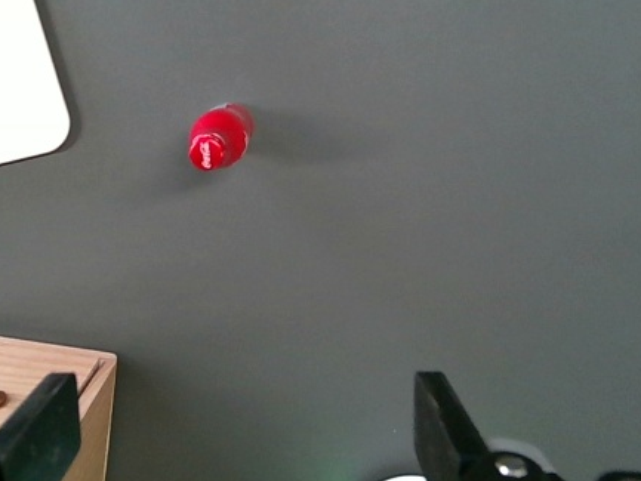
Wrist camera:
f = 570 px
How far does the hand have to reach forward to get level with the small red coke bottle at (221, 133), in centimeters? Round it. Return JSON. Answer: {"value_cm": 31}
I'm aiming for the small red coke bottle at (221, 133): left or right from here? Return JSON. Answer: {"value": "left"}
